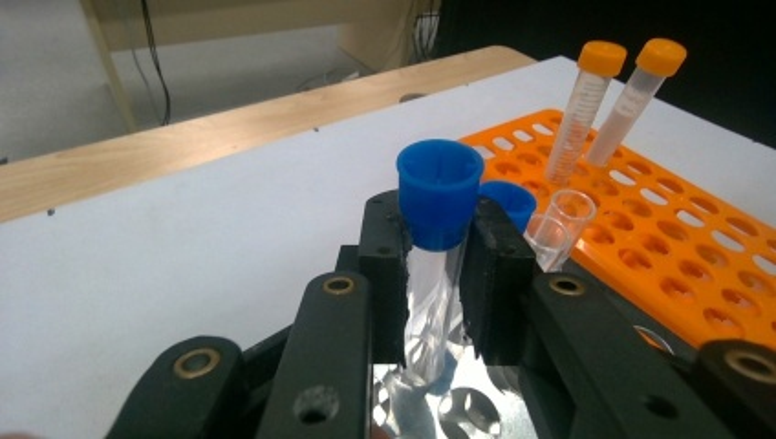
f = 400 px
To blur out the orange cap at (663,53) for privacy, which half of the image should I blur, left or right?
Right

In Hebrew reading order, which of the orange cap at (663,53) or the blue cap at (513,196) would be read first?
The orange cap

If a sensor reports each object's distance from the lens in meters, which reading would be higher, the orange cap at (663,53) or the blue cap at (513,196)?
The orange cap

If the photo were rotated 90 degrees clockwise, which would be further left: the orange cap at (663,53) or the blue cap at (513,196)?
The blue cap

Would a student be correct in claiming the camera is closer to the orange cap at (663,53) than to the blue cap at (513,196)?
No

